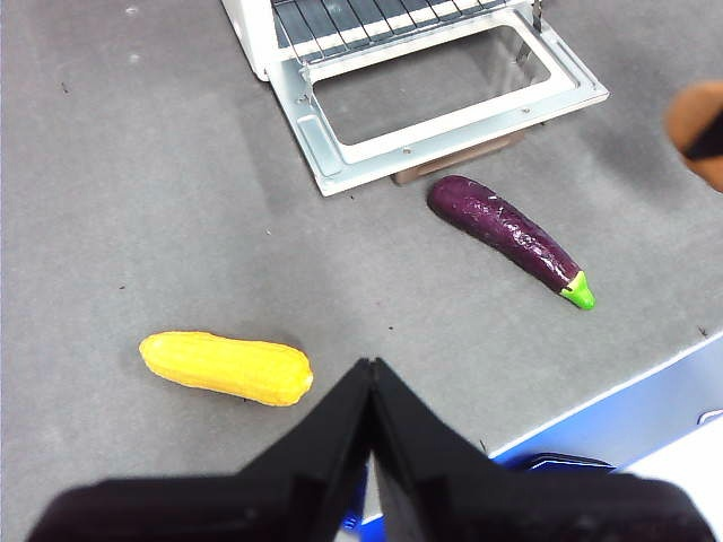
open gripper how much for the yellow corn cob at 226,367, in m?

0.041 meters, roughly.

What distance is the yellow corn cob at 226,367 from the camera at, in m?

Around 0.374 meters.

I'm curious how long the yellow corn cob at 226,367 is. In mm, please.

I'd guess 133 millimeters.

